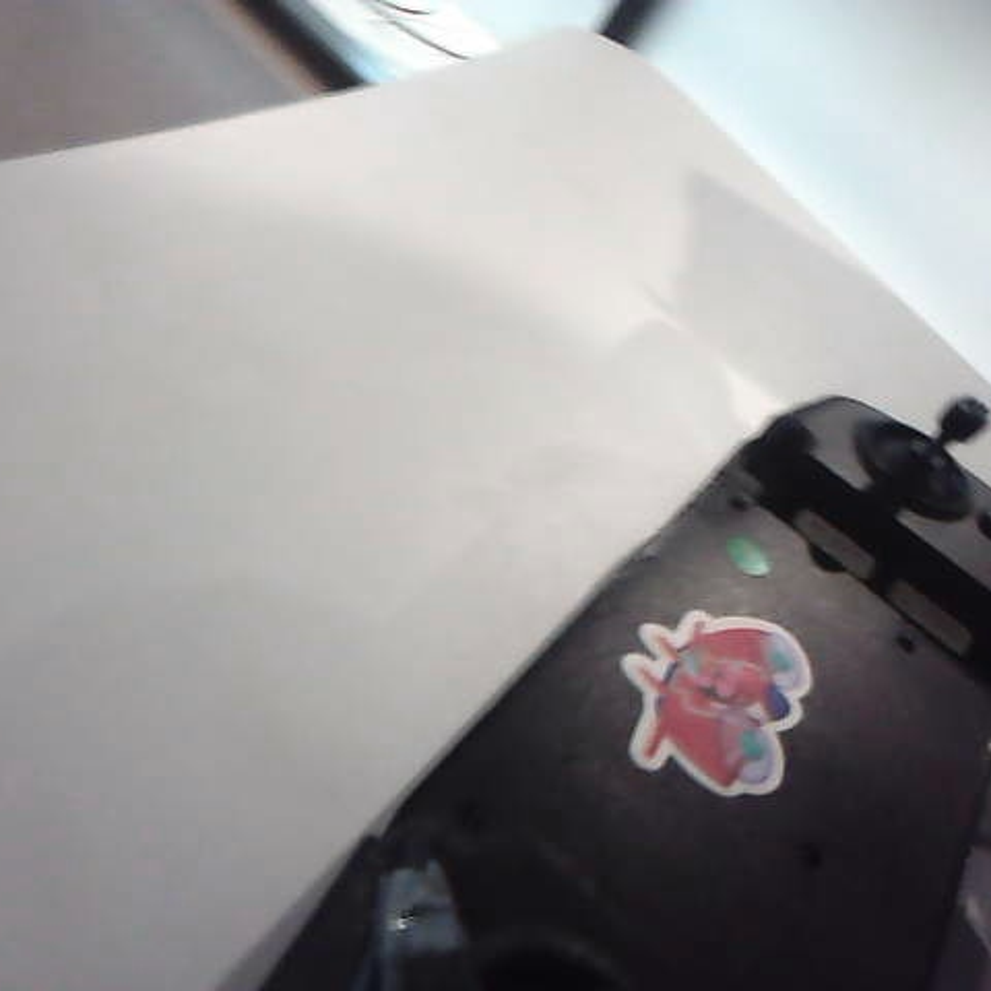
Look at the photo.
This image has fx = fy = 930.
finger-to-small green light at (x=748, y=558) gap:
13.3 centimetres
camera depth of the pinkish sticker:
17.9 centimetres
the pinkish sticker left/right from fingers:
Right by 5.5 centimetres
